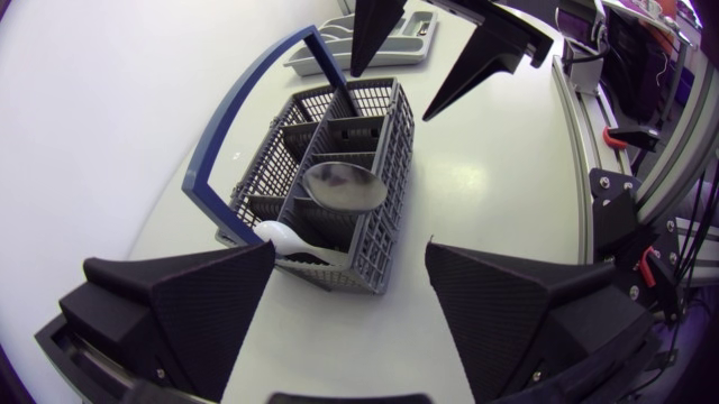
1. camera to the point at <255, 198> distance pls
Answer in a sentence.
Measured from the camera, the point at <255, 198> is 25.3 centimeters away.
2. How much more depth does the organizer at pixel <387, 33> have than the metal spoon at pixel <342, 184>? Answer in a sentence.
The extra depth of the organizer at pixel <387, 33> over the metal spoon at pixel <342, 184> is 5.0 centimeters.
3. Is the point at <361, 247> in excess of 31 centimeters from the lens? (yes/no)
No.
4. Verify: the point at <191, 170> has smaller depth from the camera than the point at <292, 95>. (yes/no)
Yes.
